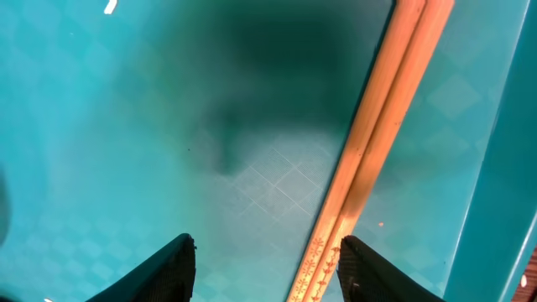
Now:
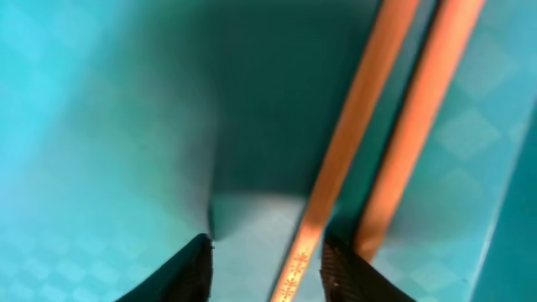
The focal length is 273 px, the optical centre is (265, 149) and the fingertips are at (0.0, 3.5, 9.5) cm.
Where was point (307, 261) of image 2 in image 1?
[323, 246]
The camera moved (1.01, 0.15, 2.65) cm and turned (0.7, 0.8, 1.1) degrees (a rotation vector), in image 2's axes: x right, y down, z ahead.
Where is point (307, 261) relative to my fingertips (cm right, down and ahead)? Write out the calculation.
Same point in image 1: (323, 246)
Lens distortion: small
Without the rotation = (323, 246) rotated by (-0.7, -0.8, -1.1) degrees = (321, 248)
Shift in x = 321 - 307 = 14 px
Pixels from centre = 321 - 265 = 56 px
Depth = (focal length · move right - pixels from centre · move ahead) / shift = (273 · 1.01 - 56 · 2.65) / 14 = (275.73 - 148.4) / 14 = 127.33 / 14 = 9.1 cm
Right of the camera = (x - centre x) · depth / focal length = (307 - 265) · 9.1 / 273 = 1.4 cm
Down from the camera = (y - centre y) · depth / focal length = (261 - 149) · 9.1 / 273 = 3.7 cm
Offset = (right, down, depth) - fingertips = (1.4, 3.7, 9.1) - (0.0, 3.5, 9.5) = (1.4, 0.2, -0.4) cm
Between the fingers? yes
